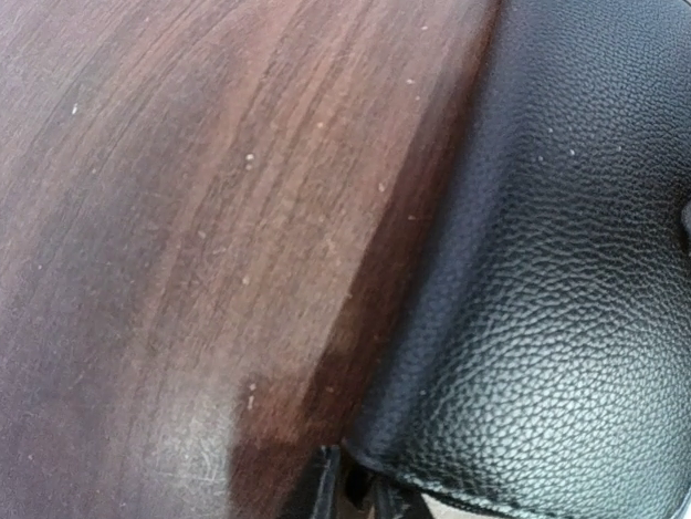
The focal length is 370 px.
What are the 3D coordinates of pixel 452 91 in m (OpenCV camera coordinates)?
(0.036, -0.056, 0.113)

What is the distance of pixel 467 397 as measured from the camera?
0.072 m

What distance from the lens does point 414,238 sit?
0.344 feet

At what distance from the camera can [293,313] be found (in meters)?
0.099

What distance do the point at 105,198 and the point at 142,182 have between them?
13 millimetres

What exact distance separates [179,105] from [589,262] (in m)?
0.124

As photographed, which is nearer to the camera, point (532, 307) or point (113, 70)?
point (532, 307)

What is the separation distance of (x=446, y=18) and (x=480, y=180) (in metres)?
0.080

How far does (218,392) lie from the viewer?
9.4cm

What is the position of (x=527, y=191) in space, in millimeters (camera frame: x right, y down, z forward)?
(43, -16, 80)

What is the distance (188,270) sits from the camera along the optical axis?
0.098 m

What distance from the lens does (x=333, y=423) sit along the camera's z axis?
3.78 inches

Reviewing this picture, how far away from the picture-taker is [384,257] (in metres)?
0.103

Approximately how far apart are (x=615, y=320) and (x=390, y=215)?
0.067m

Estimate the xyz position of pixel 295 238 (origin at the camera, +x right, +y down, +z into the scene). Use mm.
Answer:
(-14, -6, 102)

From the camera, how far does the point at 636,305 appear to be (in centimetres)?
7.3

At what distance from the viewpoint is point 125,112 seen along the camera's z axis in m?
0.102

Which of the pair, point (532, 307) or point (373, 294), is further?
point (373, 294)

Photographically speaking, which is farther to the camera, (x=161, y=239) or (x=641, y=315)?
(x=161, y=239)

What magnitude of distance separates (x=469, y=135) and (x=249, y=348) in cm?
8.2
